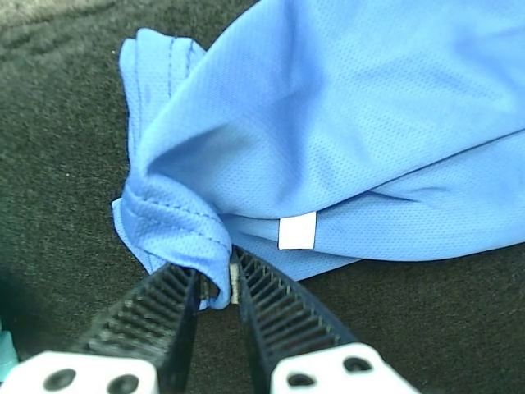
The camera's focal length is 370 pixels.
How wide is the small white tag located at (295, 234), so I know how far to open the claw? [meters]
Roughly 0.015 m
